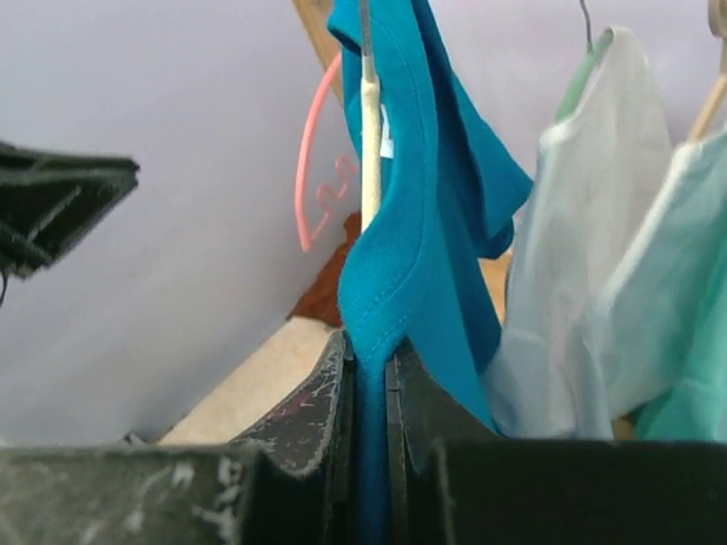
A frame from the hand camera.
Please identify which of the spot at pixel [369, 115] and the spot at pixel [141, 293] is nearest the camera.
A: the spot at pixel [369, 115]
B: the spot at pixel [141, 293]
A
I want to know how far the spot at pixel [199, 270] is from the spot at pixel [518, 307].
A: 0.44 m
B: 0.27 m
C: 0.71 m
D: 1.15 m
C
Please report the distance between the lens and the spot at pixel [199, 270].
A: 0.33 m
B: 0.97 m
C: 0.57 m
B
So how far away from us is the spot at pixel [353, 281] in this picture?
A: 0.06 m
B: 0.09 m
C: 0.13 m
C
Tell me the distance from the viewpoint to the spot at pixel [518, 307].
A: 0.62 m
B: 0.23 m
C: 0.38 m
C
For this image, determine the depth of the spot at pixel [284, 112].
A: 1.90 m
B: 0.98 m
B
How far back from the lens is the spot at pixel [606, 104]?
A: 0.45 m
B: 0.82 m
A
